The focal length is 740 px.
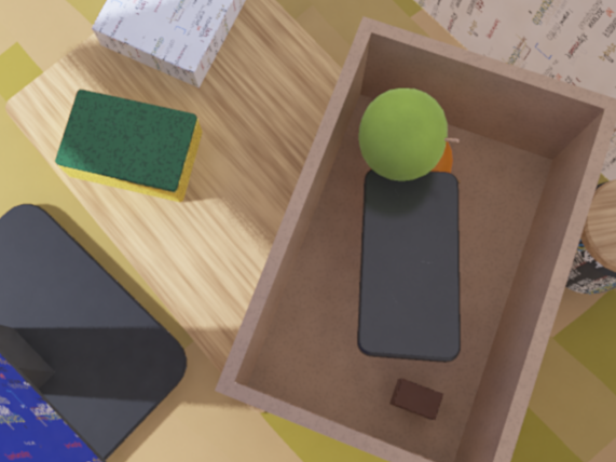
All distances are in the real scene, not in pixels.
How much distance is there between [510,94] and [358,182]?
5.92 inches

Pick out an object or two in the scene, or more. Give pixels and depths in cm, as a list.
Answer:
- phone [410, 269]: 55.4 cm
- sponge [129, 145]: 63.0 cm

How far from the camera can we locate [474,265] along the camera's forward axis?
0.646 meters

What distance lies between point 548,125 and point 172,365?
1.202 feet

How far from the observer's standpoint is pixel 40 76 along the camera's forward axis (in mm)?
687

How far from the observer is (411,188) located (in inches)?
22.89

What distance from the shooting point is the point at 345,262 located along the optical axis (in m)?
0.646

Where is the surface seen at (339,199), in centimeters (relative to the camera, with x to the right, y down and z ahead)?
(2.7, -2.8, 65.9)

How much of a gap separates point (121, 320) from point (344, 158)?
242 mm

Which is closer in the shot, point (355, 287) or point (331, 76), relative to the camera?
point (355, 287)

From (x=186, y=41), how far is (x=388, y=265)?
27.8 cm

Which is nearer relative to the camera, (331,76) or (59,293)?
(59,293)

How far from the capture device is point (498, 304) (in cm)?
63.9

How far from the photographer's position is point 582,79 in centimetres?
112.9

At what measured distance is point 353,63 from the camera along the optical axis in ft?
1.841

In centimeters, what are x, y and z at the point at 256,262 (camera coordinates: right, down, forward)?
(-4.5, 2.8, 64.9)

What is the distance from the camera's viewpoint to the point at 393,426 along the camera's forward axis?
24.23 inches
